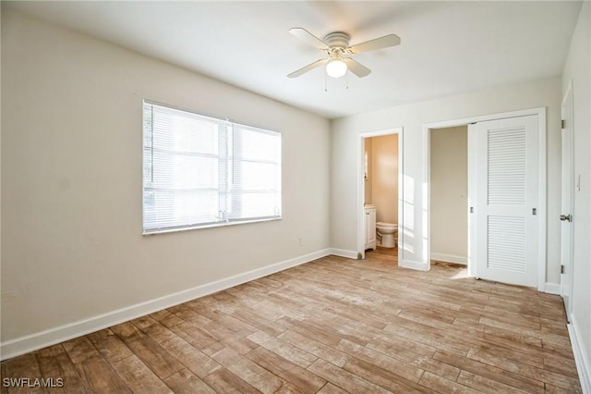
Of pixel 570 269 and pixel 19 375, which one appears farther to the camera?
pixel 570 269

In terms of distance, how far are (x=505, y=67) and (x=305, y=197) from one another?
10.5 feet

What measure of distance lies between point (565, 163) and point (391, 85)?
212 centimetres

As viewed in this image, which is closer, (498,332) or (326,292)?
(498,332)

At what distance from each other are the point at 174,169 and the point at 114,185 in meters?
0.60

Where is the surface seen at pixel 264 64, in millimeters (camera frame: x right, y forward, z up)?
(-341, 3041, 1460)

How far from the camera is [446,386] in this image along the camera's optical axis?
1.77 m

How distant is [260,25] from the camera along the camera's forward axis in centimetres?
234

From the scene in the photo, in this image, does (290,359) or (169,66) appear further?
(169,66)

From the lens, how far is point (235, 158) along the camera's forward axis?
146 inches

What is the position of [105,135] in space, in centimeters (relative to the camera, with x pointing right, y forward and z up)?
(-178, 259, 58)

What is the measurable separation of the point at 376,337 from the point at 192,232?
2.24m

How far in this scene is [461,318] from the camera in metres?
2.71

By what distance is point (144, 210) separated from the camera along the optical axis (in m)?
2.84

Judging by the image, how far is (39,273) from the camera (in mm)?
2232

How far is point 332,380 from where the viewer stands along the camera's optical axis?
5.99ft

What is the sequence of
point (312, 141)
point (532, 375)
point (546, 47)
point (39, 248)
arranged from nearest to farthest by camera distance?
point (532, 375) → point (39, 248) → point (546, 47) → point (312, 141)

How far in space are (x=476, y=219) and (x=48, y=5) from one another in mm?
5166

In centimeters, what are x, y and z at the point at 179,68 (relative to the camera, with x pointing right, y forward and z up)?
(-131, 313, 145)

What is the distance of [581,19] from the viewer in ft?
6.95

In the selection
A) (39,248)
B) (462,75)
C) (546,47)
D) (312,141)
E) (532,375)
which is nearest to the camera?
(532,375)

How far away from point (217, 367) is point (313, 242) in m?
3.27

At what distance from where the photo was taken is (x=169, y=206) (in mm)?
3035
